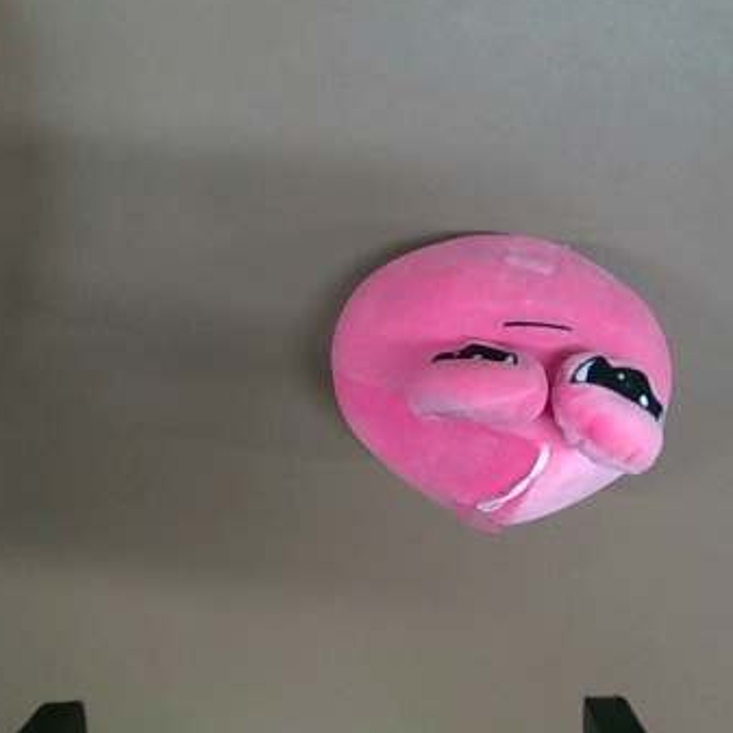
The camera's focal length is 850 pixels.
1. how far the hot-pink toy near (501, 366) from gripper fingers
around 21.7 cm
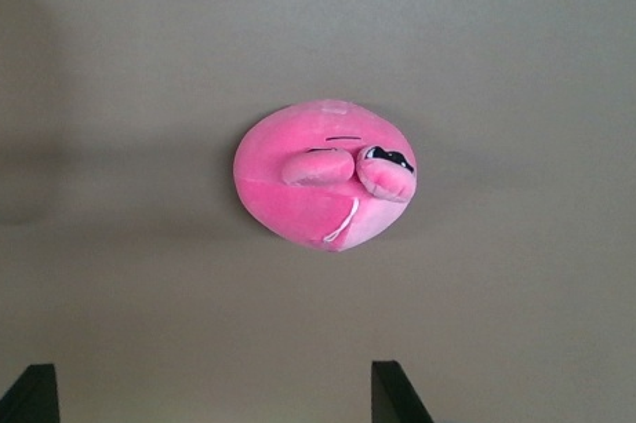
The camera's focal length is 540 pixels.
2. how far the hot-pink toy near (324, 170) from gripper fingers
around 29.2 cm
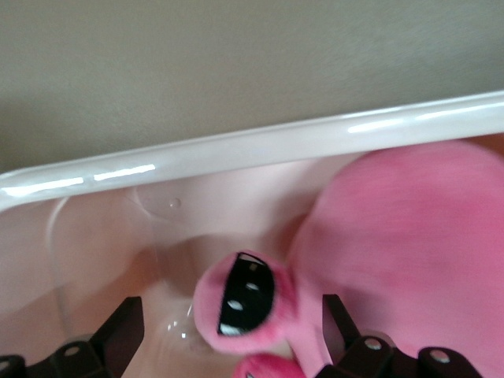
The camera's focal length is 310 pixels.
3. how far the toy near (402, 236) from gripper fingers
around 9.7 cm
